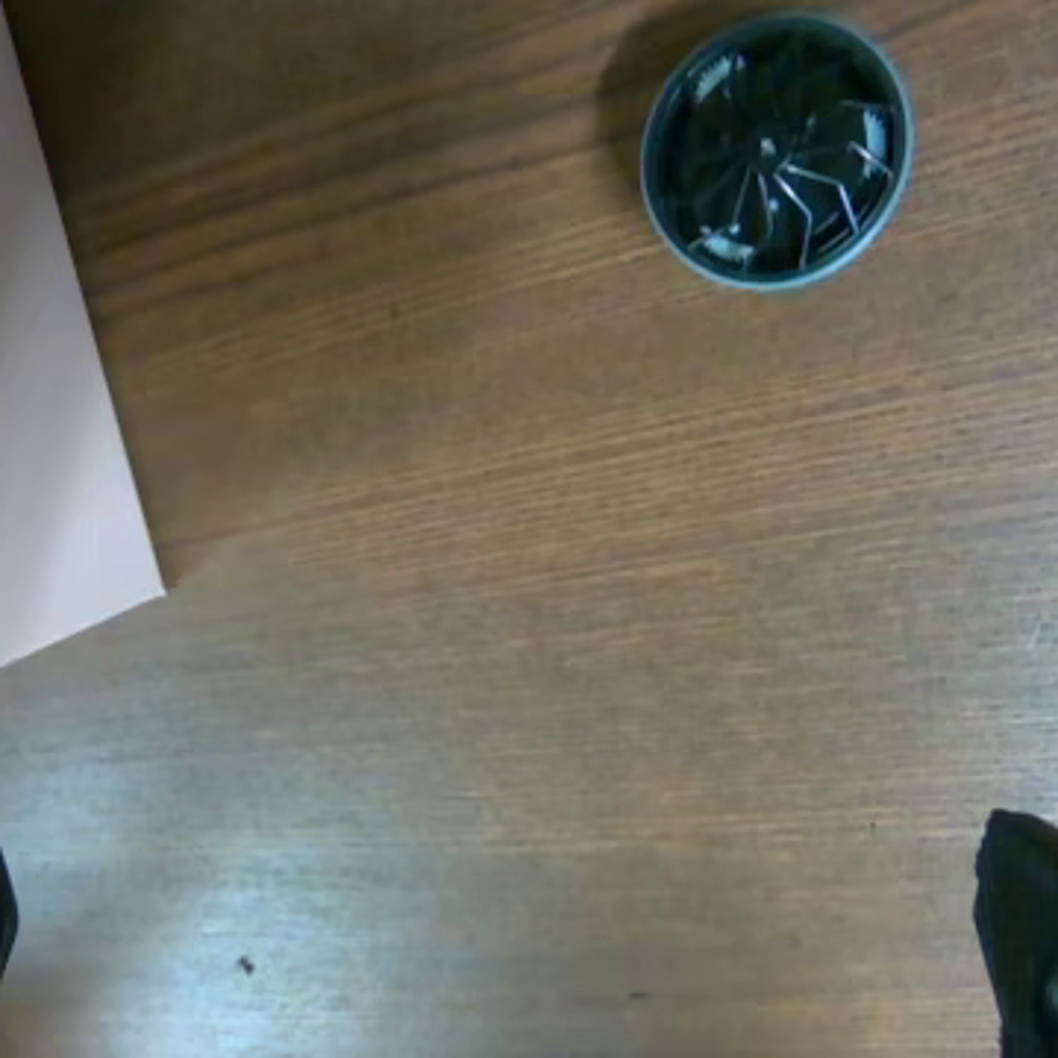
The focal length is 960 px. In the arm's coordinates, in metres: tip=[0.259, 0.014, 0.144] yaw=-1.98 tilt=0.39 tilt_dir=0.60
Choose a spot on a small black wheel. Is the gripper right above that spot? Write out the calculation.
Small black wheel: at (780, 127)
Going straight down, the gripper lands at: (677, 538)
Gap right in the picture ≈ 0.019 m
Gap up in the picture ≈ 0.091 m
Picture right, in the arm's axes = (cos(yaw), sin(yaw)) = (cos(-1.98), sin(-1.98)) = (-0.398, -0.917)
Picture up, in the arm's axes = (-sin(yaw), cos(yaw)) = (0.917, -0.398)
Move = gap right × picture right + gap up × picture up = 0.019 × (-0.398, -0.917) + 0.091 × (0.917, -0.398) = (0.076, -0.054) m
New position = tip + move = (0.259, 0.014) + (0.076, -0.054) = (0.335, -0.040) m
Distance to move = √(0.076² + (-0.054)²) = 0.093 m
Lined up (within 0.02 m)? 0.093 ≥ 0.02, so no
